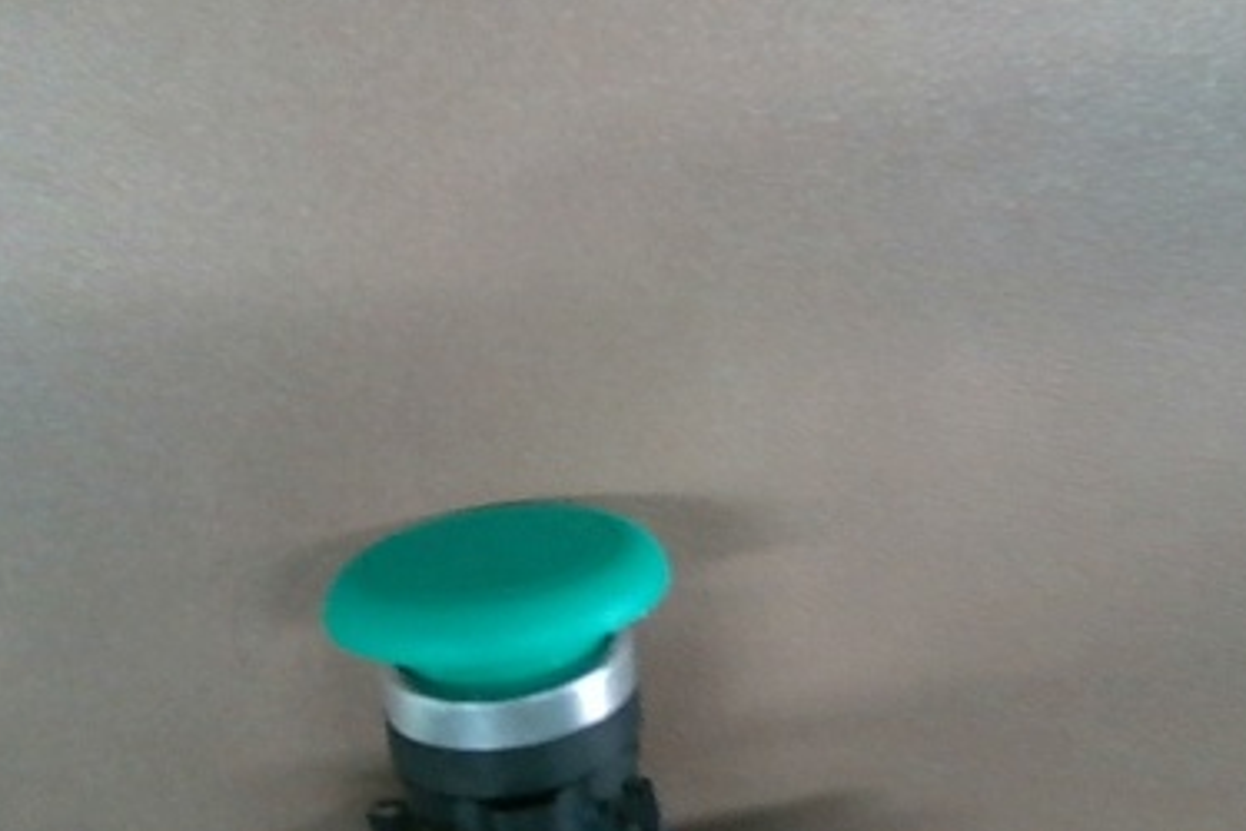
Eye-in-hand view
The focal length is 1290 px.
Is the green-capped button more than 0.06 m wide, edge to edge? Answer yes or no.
No.
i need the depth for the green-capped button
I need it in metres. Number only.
0.139
